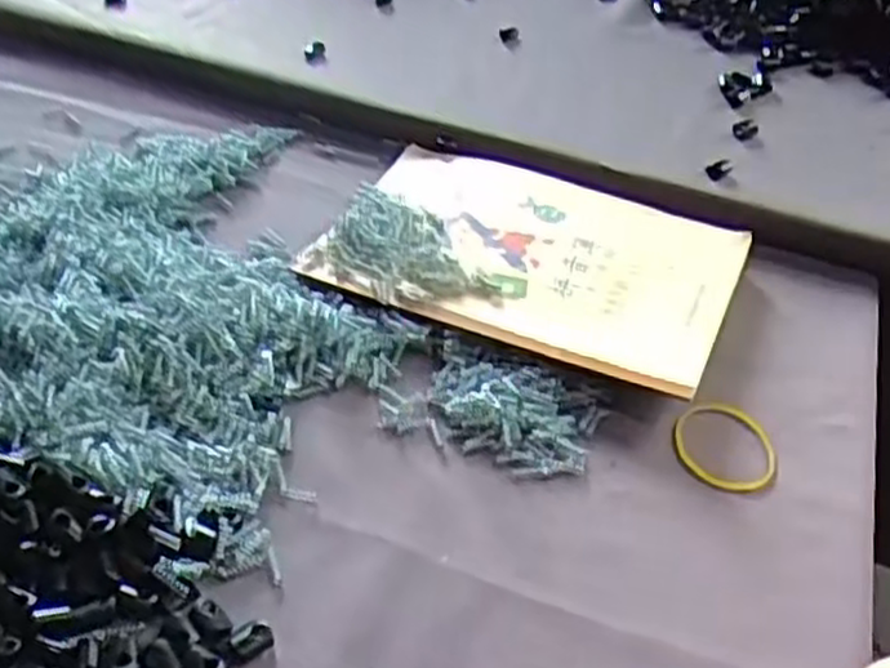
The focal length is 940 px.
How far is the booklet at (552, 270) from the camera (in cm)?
49.3
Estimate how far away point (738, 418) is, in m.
0.41
